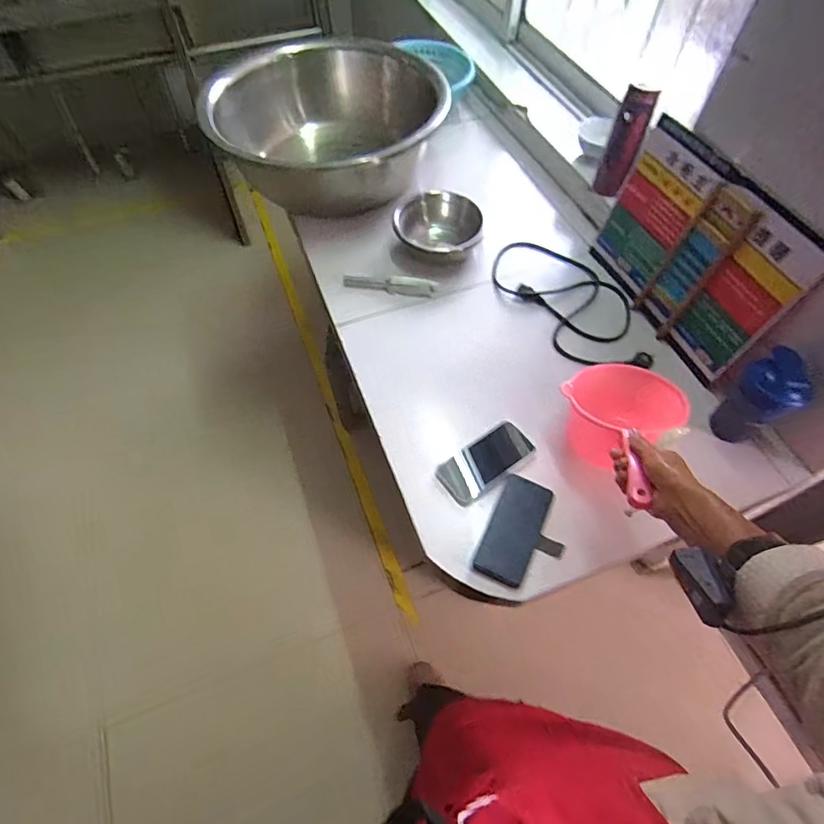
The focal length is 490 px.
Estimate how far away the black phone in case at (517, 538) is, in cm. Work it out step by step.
Opposite edges: (546, 487), (504, 586)
Real size across the view ≈ 16.6 cm
Size in the image = √((546 − 504)² + (586 − 487)²) = 108 px
Depth = focal length × real size ÷ size in the image = 490 × 16.6 ÷ 108 = 75.3 cm
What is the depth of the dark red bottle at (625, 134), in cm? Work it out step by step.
Opposite edges: (644, 88), (604, 197)
Real size across the view ≈ 24.1 cm
Size in the image = √((644 − 604)² + (197 − 88)²) = 116 px
Depth = focal length × real size ÷ size in the image = 490 × 24.1 ÷ 116 = 101.8 cm
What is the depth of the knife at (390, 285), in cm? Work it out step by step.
Opposite edges: (342, 277), (438, 290)
Real size across the view ≈ 20.4 cm
Size in the image = √((438 − 342)² + (290 − 277)²) = 97 px
Depth = focal length × real size ÷ size in the image = 490 × 20.4 ÷ 97 = 103.1 cm
